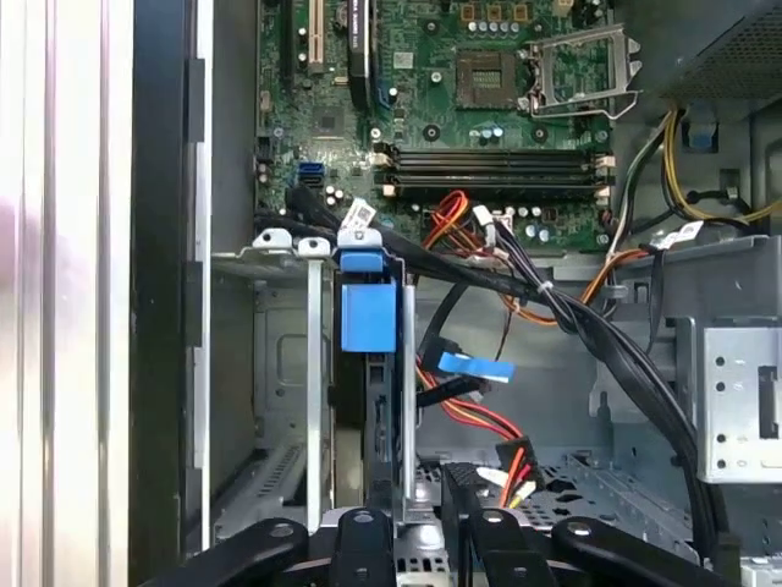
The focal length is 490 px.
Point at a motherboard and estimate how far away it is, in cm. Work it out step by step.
Position in the image: (395, 100)
Edge pixels: (257, 126), (610, 126)
Span in the image = 610 − 257 = 353 px
Physical span ≈ 24.3 cm
Distance from the camera = focal length × physical span / span in the image = 490 × 24.3 / 353 = 33.7 cm
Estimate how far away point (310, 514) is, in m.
0.189
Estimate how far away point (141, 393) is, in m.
0.171
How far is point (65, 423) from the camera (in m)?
0.345
